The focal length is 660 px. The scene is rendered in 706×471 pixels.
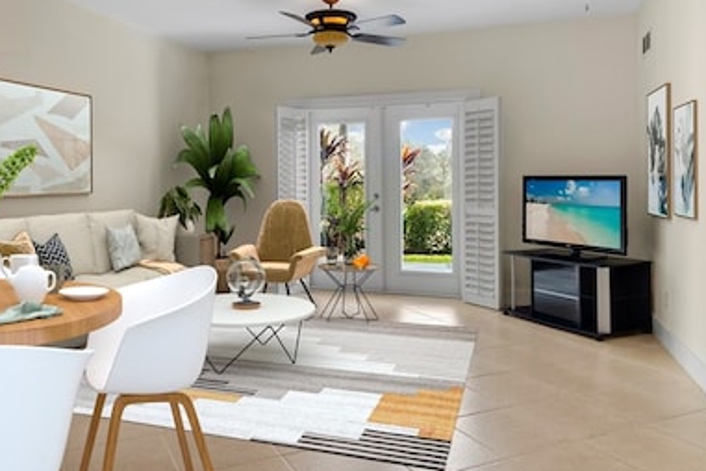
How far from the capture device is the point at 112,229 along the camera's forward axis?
201 inches

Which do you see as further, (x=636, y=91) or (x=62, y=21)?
(x=636, y=91)

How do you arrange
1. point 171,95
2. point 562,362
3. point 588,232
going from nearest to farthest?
point 562,362 → point 588,232 → point 171,95

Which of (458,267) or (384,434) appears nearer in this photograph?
(384,434)

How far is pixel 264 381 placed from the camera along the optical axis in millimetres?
4013

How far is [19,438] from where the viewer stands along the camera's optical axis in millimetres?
1501

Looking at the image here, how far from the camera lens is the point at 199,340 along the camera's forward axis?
7.52ft

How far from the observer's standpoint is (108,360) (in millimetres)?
2316

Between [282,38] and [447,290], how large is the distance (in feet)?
10.0

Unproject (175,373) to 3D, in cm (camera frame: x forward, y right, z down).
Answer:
(225, -60, 46)

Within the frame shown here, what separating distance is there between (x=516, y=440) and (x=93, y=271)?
10.7 feet

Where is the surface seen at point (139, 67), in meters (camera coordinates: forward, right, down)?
(6.12, -2.05, -1.61)

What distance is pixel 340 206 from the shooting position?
725 cm

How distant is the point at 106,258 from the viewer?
5.07 metres

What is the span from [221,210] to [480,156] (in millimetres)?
2574

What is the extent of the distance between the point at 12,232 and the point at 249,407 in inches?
81.4

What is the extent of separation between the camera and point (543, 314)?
581 cm

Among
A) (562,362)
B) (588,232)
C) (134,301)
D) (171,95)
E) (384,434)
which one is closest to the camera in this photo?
(134,301)

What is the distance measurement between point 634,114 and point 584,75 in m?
0.57

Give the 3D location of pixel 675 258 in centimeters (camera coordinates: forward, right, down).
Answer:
(479, 221, 15)

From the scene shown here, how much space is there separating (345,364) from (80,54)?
3343mm

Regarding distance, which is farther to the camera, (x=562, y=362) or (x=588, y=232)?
(x=588, y=232)

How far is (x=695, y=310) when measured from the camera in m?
4.21
